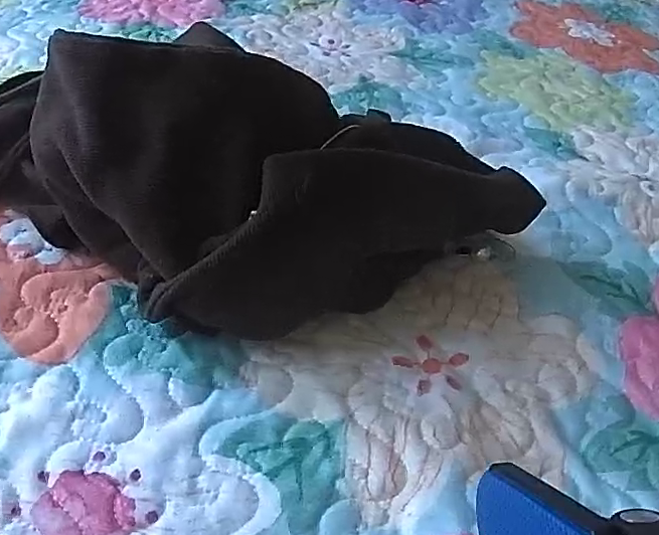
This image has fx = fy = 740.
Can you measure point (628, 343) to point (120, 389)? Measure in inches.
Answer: 10.1 inches.
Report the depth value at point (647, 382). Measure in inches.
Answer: 14.0 inches.
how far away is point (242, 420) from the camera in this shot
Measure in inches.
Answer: 12.1 inches.
